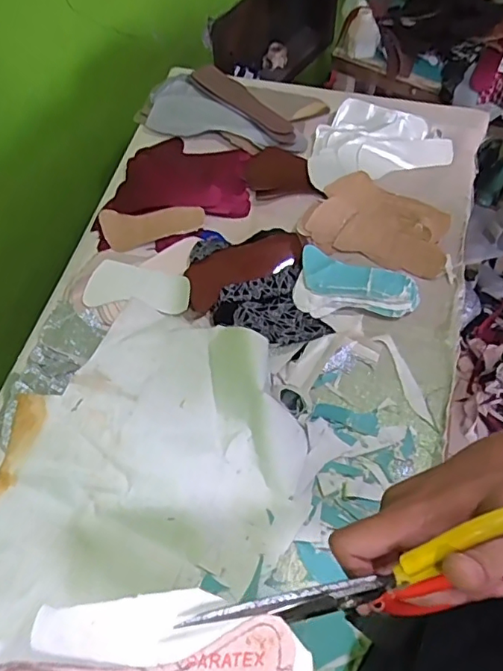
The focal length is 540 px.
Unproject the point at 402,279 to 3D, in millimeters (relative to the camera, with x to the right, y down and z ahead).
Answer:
(222, -82, 794)

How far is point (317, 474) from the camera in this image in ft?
2.233

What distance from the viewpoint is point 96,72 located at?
3.833 feet

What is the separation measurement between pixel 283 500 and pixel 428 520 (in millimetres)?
390

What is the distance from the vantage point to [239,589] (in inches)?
24.34

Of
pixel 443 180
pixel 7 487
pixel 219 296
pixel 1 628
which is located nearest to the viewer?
pixel 1 628

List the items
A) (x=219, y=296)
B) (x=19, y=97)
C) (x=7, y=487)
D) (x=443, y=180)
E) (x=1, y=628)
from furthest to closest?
1. (x=19, y=97)
2. (x=443, y=180)
3. (x=219, y=296)
4. (x=7, y=487)
5. (x=1, y=628)

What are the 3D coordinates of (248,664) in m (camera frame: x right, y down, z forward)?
(-0.002, 0.158, 0.259)

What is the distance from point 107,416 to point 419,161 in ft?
2.179

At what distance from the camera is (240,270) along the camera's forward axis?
0.816 m

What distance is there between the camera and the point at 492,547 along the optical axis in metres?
0.250

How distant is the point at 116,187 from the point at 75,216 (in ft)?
1.877

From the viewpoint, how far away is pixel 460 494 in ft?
0.947

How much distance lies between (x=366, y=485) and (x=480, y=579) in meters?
0.442

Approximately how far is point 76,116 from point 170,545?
101.1 centimetres

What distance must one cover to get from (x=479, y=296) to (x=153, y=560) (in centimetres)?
140.5

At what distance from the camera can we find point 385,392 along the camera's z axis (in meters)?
0.740

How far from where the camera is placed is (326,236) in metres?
0.862

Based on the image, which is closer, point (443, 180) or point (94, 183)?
point (443, 180)

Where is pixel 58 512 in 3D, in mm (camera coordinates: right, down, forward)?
(-236, 217, 660)

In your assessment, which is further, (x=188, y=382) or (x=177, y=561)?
(x=188, y=382)

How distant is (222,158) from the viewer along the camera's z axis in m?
0.942

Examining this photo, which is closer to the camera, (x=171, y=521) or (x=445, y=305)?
(x=171, y=521)
